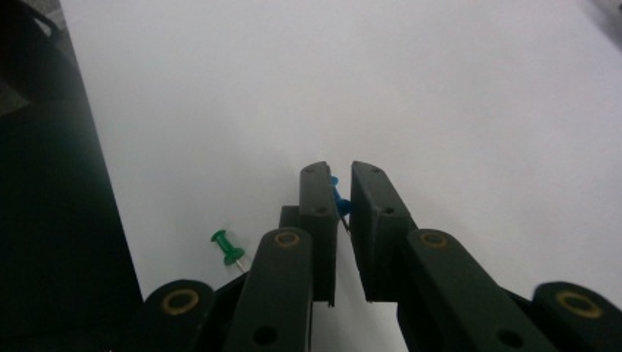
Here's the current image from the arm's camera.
<question>Need depth of the point at (x=25, y=295) from the camera. Use mm. Number only.</question>
<answer>138</answer>
<question>Tell me: the point at (x=342, y=323) or the point at (x=351, y=33), which is nearer the camera?</question>
<answer>point at (x=342, y=323)</answer>
<question>depth from camera for the point at (x=75, y=144)
Use mm. Number only.</question>
<answer>155</answer>
